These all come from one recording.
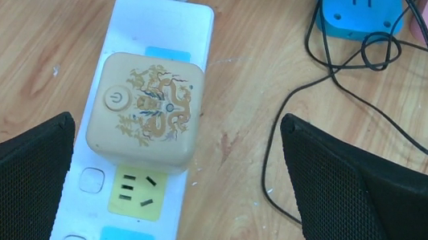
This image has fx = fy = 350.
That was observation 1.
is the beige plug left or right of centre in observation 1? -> left
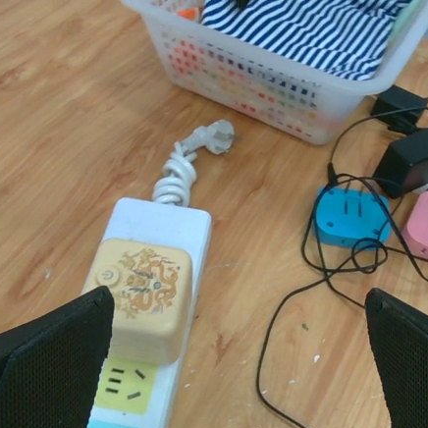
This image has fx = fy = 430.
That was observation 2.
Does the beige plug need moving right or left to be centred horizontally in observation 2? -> right
